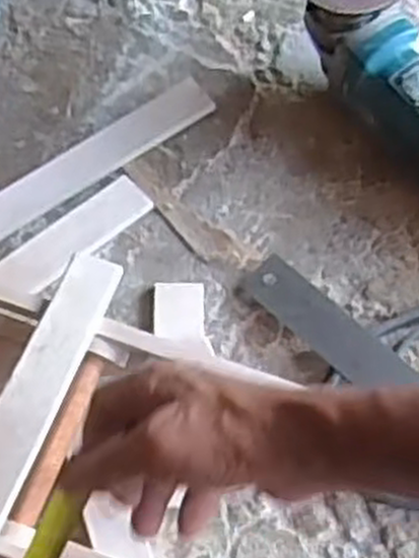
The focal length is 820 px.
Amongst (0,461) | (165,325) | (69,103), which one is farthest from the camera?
(69,103)

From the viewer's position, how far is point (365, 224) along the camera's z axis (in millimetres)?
682

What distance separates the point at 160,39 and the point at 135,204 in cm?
17.7

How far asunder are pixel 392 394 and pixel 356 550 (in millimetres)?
260

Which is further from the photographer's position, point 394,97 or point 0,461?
point 394,97

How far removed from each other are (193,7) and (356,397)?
0.557 meters

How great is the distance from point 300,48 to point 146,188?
19.9 cm

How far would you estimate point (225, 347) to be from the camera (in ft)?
2.101

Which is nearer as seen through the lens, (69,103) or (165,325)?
(165,325)

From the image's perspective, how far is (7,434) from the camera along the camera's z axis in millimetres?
537

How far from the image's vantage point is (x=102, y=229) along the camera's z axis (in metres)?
0.689

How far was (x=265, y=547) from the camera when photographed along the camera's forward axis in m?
0.553

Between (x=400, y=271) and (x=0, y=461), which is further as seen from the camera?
(x=400, y=271)

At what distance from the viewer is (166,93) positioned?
75.3cm

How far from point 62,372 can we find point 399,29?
38.4 centimetres

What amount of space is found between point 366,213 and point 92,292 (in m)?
0.241

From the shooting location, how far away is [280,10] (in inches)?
31.70

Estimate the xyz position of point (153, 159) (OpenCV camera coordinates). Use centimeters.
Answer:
(-4.5, -9.5, 72.3)

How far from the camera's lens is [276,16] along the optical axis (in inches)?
31.56

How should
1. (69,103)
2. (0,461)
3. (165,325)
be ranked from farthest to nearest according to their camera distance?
1. (69,103)
2. (165,325)
3. (0,461)

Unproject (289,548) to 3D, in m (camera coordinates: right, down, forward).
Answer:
(0.056, 0.189, 0.552)

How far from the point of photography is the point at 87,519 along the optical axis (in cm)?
55.4

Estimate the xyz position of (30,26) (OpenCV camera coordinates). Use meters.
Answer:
(-0.156, -0.217, 0.806)
